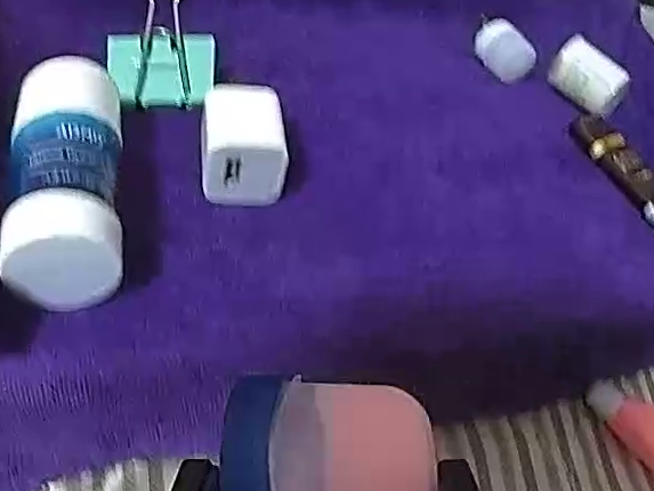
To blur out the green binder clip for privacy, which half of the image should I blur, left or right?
left
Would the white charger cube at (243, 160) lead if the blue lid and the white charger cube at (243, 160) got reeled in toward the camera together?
no
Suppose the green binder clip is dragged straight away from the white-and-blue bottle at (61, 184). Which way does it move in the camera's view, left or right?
right
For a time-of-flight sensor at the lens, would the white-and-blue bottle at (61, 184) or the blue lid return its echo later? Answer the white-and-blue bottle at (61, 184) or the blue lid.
the white-and-blue bottle
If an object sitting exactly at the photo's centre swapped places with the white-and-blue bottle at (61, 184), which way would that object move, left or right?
left
